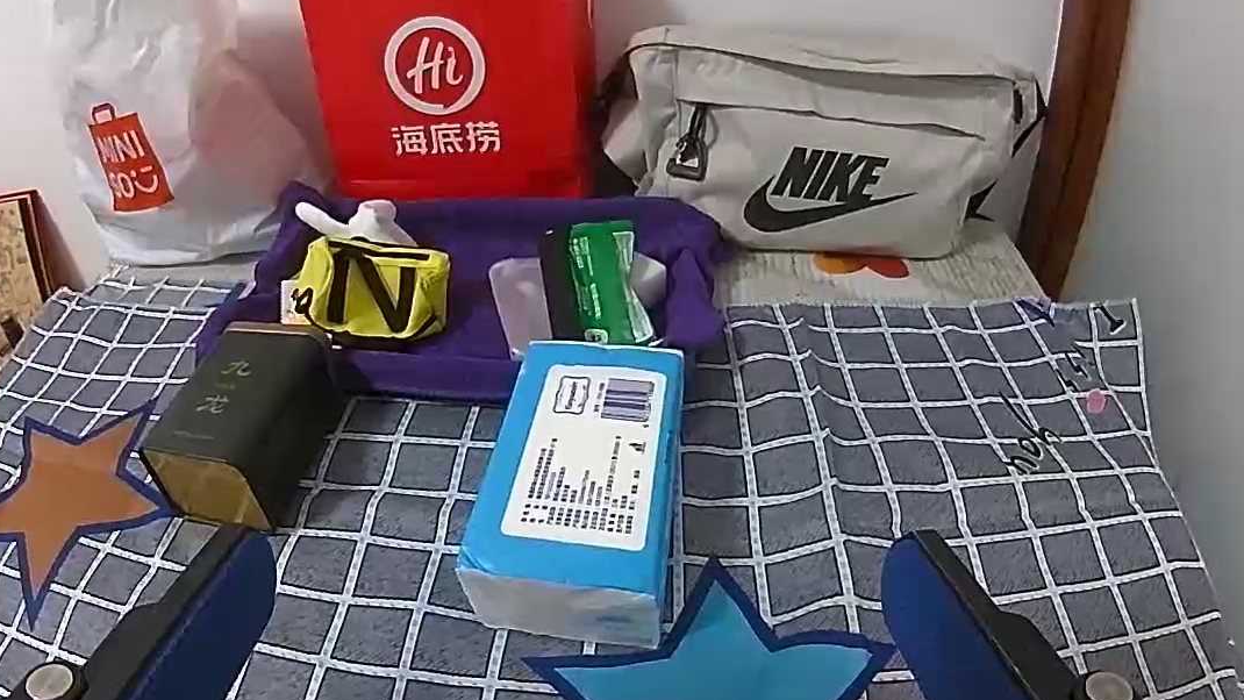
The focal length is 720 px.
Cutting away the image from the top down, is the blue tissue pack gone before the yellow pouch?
no
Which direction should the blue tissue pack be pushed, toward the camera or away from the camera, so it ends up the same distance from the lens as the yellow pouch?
away from the camera
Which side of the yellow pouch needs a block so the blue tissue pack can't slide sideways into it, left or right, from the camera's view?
right
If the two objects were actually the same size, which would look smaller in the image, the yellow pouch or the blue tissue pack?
the yellow pouch
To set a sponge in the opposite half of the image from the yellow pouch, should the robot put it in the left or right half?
right
